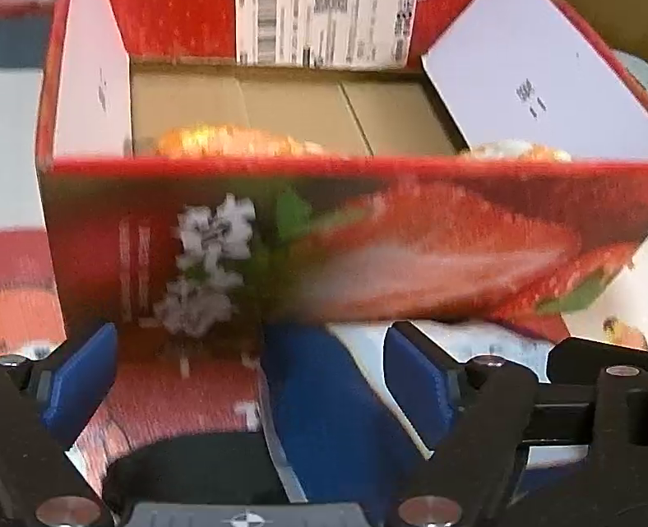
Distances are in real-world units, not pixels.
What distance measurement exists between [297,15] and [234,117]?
0.269 feet

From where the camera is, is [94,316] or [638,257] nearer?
[94,316]

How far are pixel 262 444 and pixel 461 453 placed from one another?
0.185 metres

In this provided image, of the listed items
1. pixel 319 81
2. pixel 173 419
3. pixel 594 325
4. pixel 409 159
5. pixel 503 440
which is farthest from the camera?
pixel 319 81

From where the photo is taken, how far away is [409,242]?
239 mm

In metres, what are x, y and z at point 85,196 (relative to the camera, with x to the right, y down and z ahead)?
(-0.075, -0.020, 0.181)

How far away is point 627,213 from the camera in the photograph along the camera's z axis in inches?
10.34

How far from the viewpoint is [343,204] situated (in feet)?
0.692

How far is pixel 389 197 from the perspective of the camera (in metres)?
0.214

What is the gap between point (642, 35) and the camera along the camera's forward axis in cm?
64.7

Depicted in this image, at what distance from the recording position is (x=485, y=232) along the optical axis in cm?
24.5

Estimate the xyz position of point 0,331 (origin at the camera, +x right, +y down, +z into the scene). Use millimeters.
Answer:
(-149, 36, 255)

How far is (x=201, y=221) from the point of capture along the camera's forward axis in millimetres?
203

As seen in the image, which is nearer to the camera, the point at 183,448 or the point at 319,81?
the point at 183,448

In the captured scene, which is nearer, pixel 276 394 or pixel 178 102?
pixel 276 394

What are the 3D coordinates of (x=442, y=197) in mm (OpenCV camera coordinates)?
(44, -23, 220)

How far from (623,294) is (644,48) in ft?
1.503

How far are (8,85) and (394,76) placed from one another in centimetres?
27.9

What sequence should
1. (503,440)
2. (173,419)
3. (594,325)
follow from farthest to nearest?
(594,325), (173,419), (503,440)

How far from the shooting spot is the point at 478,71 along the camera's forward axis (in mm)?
382

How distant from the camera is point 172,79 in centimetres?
38.5

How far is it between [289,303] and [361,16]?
0.230 m

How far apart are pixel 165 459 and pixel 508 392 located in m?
0.181
